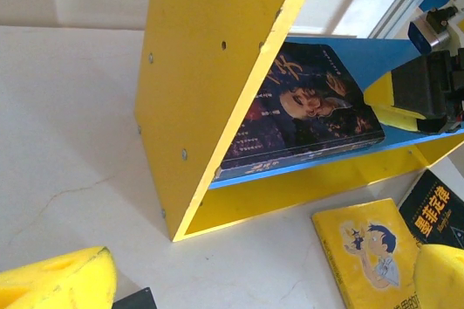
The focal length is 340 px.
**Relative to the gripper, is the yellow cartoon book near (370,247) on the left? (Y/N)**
N

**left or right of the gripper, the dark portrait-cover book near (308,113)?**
right

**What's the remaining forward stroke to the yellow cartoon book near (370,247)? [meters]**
roughly 0.299 m

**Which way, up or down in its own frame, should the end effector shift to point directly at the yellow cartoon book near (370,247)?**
down

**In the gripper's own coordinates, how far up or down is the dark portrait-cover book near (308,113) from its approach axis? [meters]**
down: 0.063 m

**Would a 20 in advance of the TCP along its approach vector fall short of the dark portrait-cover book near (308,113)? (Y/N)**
N

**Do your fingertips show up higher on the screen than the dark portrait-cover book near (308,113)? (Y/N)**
N

